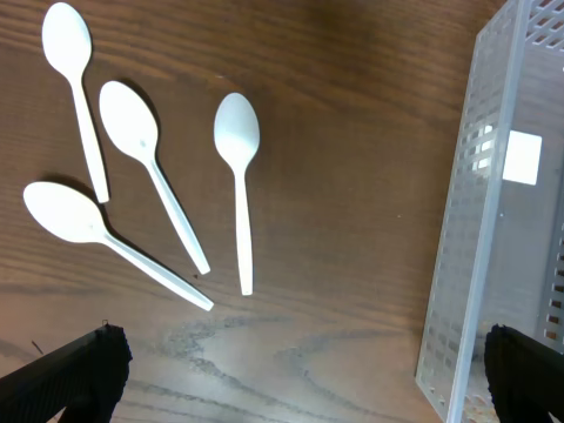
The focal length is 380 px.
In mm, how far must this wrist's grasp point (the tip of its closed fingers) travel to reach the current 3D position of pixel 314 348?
240

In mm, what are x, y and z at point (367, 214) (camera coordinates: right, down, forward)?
(74, 2, 326)

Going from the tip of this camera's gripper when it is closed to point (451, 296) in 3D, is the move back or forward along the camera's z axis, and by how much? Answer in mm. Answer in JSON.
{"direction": "forward", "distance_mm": 188}

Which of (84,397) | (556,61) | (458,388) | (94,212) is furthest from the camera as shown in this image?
(556,61)

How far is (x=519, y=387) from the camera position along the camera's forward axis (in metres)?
0.08

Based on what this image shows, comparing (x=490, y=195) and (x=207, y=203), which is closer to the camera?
(x=490, y=195)

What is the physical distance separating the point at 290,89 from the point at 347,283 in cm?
17.3

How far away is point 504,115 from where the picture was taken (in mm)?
244

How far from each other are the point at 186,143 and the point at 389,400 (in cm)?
27.7

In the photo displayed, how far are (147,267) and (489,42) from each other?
0.33 metres

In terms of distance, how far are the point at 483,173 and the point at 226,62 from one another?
223 millimetres

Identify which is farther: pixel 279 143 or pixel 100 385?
pixel 279 143

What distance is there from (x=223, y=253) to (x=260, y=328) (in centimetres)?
7.0

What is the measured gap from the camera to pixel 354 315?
322mm

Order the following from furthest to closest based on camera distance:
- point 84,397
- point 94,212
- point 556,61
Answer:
point 556,61 → point 94,212 → point 84,397

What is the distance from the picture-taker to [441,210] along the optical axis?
1.077 feet

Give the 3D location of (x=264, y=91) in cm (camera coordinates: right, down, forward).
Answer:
(-1.4, -10.3, 32.6)

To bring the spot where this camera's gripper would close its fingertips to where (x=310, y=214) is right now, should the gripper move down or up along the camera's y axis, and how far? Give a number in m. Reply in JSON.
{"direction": "up", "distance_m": 0.032}

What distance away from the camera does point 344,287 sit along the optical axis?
1.058 ft

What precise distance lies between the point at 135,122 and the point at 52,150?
7.2cm

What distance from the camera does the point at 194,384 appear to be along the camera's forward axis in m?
0.32

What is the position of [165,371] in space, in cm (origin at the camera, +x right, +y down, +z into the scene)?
(-9.5, 13.1, 31.5)

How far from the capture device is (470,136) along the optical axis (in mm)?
305

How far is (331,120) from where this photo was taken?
12.90 inches

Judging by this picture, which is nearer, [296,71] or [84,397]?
[84,397]

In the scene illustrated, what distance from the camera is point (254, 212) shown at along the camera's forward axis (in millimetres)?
322

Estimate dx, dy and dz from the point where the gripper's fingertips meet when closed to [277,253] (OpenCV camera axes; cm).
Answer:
(-0.7, 0.1, 22.6)
